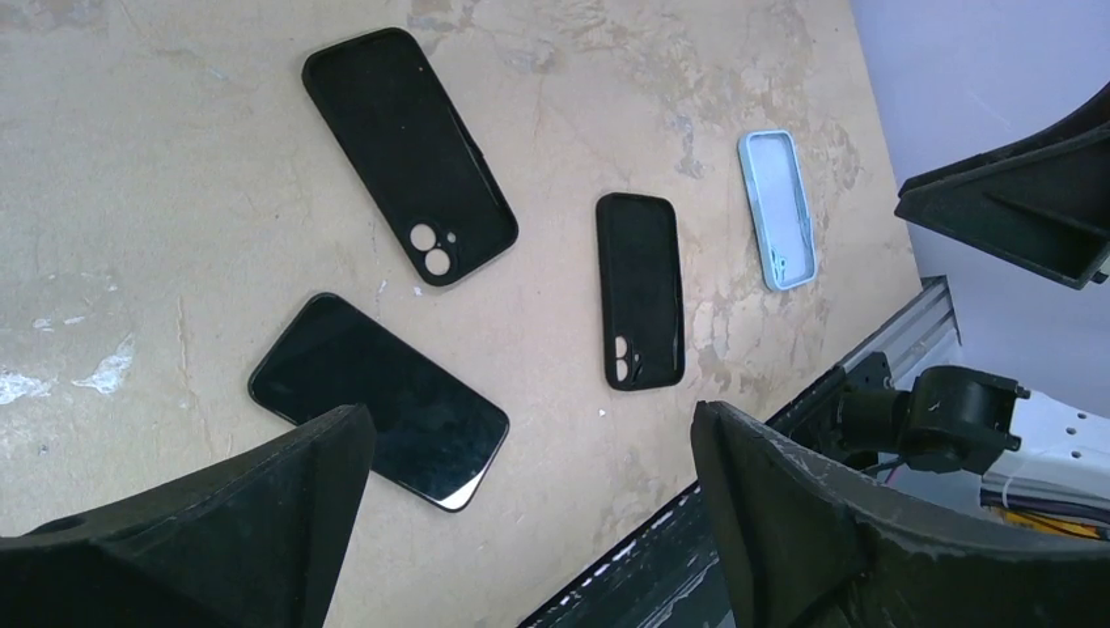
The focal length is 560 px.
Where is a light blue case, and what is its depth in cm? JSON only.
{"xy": [769, 160], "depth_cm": 54.5}
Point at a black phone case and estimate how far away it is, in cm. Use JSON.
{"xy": [372, 84], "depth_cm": 33.7}
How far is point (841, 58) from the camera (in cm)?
63.9
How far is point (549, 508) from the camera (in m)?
0.39
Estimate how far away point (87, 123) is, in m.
0.26
